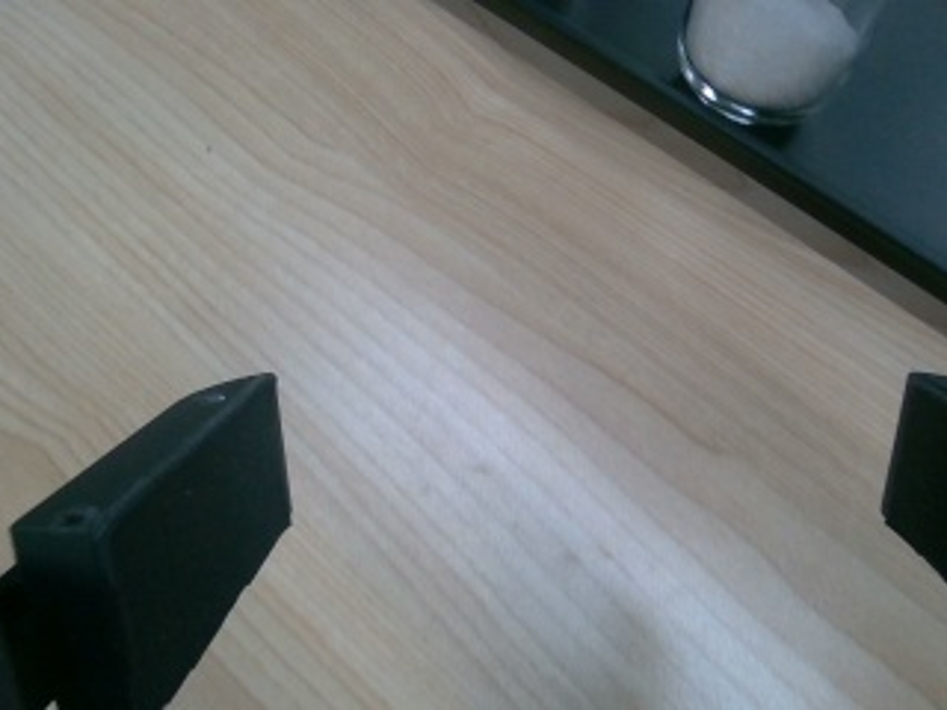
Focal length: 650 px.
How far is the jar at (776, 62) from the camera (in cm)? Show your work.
Real size ≈ 5.4 cm
Endpoints: (682, 62), (853, 62)
Size in pixels = 853 - 682 = 171 px
Depth = focal length · real size / size in pixels = 650 · 5.4 / 171 = 20.5 cm
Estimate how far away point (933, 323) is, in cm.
20.5
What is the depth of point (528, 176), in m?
0.22
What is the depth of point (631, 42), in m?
0.24
